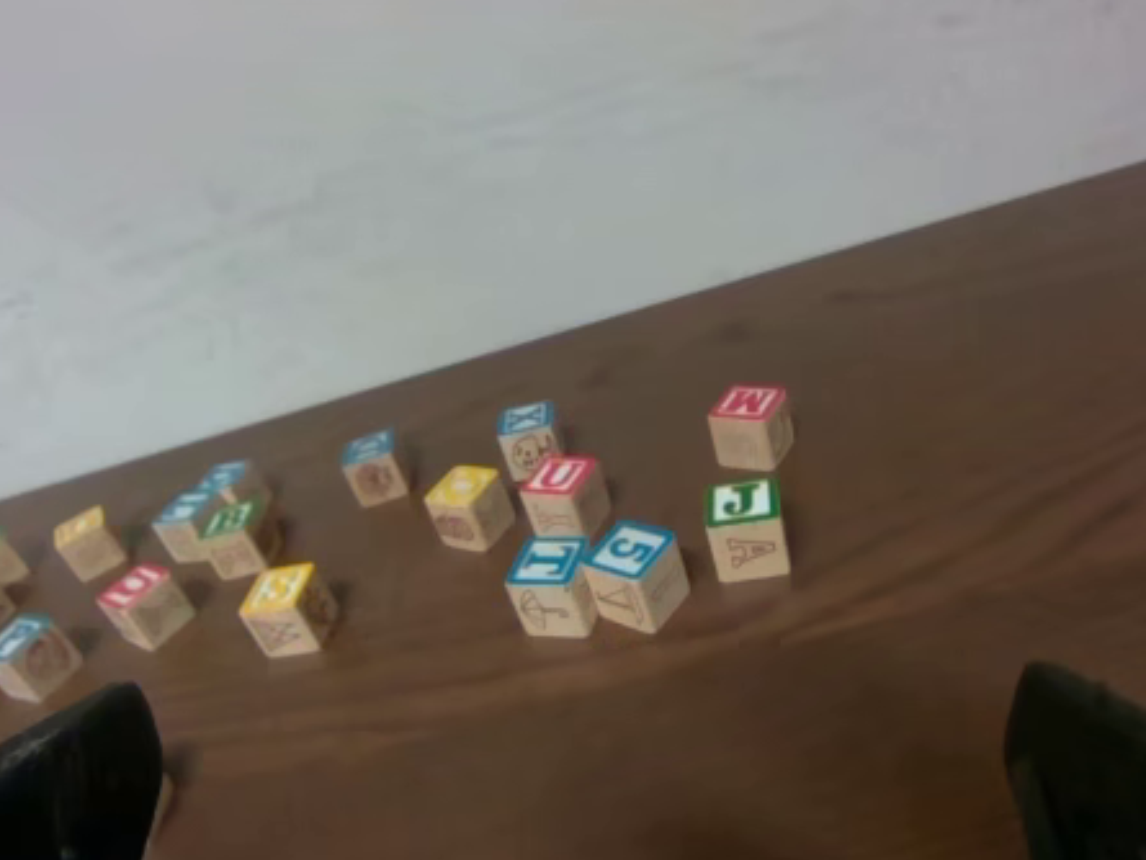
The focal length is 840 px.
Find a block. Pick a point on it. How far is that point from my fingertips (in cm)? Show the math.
Where the fingertips would meet: at (564, 756), depth ≈ 9.5 cm
Block: at (634, 565), depth ≈ 33.0 cm
Forward = object depth - fingertip depth = 33.0 - 9.5 = 23.5 cm
Right of the fingertips ≈ 2.7 cm
Down from the fingertips ≈ 1.1 cm
Total distance = √(forward² + right² + down²) = √(23.5² + 2.7² + 1.1²) = 23.7 cm
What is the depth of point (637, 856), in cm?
26.2
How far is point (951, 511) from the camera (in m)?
0.349
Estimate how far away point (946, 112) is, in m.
0.562
